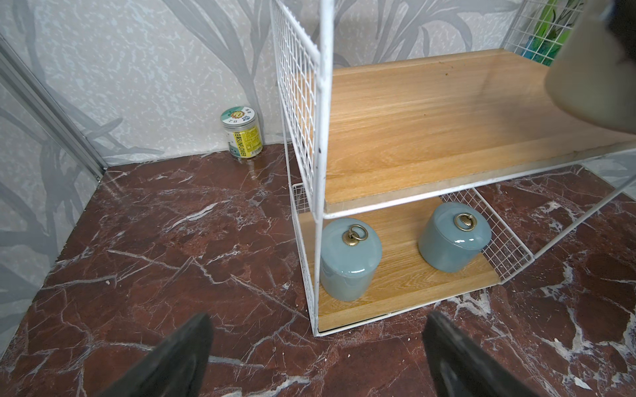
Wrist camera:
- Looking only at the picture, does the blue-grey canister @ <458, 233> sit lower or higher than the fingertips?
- The blue-grey canister @ <458, 233> is higher in the picture.
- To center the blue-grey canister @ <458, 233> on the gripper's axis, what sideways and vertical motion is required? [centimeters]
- The alignment correction needed for the blue-grey canister @ <458, 233> in the gripper's frame is 19.0 centimeters right and 8.7 centimeters down.
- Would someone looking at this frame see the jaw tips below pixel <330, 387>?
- No.
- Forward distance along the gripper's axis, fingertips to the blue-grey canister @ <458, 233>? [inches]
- Along where the gripper points, the separation between its tips and the blue-grey canister @ <458, 233> is 7.2 inches.
